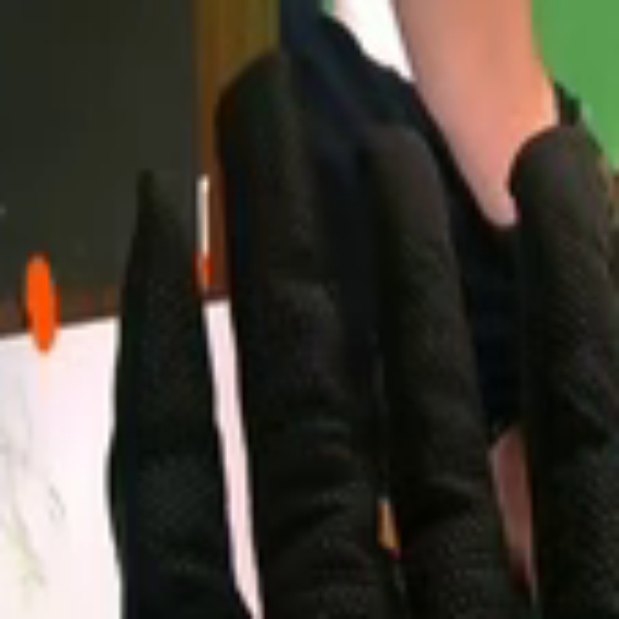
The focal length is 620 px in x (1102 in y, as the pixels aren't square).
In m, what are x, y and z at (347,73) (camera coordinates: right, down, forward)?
(0.047, -0.154, 0.732)

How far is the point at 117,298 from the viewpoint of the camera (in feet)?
0.937

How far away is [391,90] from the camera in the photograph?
74.8 centimetres

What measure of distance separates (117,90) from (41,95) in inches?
1.83

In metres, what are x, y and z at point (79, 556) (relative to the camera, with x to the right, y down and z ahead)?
(-0.090, 0.056, 0.259)

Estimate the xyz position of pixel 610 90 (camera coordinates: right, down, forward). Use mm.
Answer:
(688, -284, 1342)

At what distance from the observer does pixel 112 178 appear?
0.931ft

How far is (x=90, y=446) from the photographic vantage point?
0.268 meters

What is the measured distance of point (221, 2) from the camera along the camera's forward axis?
15.15 inches

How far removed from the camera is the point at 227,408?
1.270ft

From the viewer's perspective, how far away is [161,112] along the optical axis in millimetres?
321

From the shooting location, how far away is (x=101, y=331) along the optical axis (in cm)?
27.5

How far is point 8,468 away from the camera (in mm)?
227
